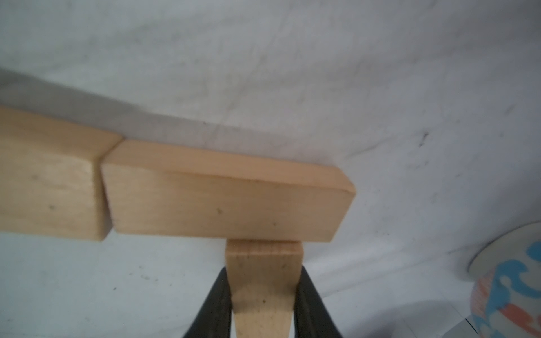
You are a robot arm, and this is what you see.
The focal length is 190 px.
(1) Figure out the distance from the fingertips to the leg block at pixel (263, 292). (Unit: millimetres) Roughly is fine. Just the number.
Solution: 17
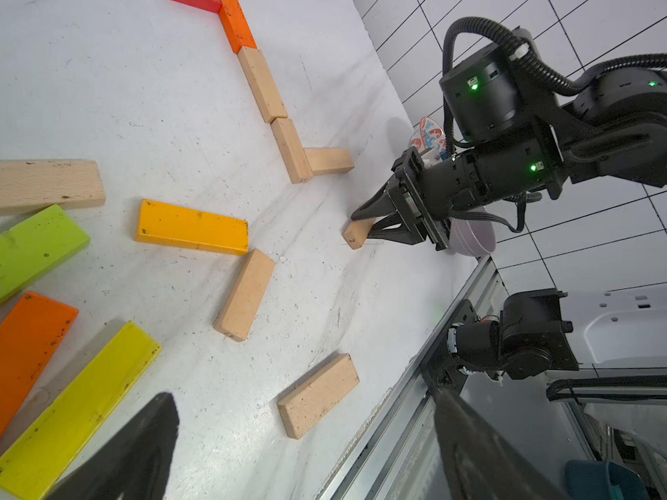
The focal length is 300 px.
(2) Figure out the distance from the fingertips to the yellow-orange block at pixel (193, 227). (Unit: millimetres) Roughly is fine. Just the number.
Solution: 183
